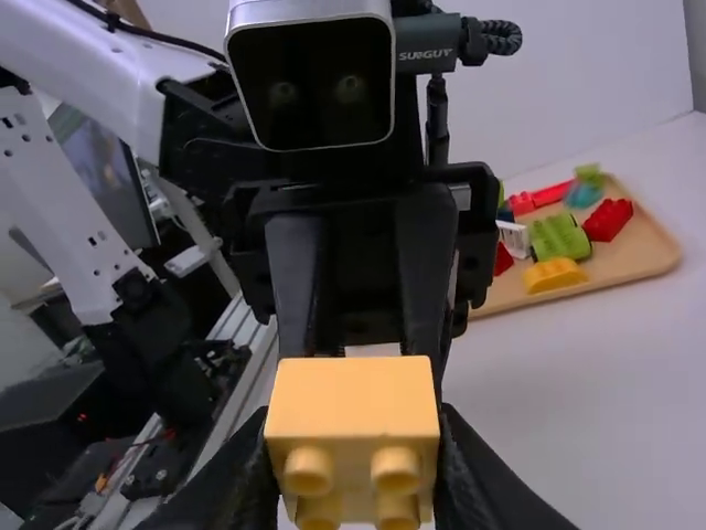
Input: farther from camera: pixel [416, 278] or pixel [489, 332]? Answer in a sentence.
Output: Pixel [489, 332] lies farther out.
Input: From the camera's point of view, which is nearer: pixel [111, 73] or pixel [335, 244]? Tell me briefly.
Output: Pixel [335, 244], by the look of it.
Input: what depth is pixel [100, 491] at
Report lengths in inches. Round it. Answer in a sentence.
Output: Pixel [100, 491] sits about 18 in away.
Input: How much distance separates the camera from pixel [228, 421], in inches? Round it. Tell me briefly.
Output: Depth: 19 in.
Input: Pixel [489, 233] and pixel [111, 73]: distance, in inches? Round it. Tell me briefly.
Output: Just about 9 in.
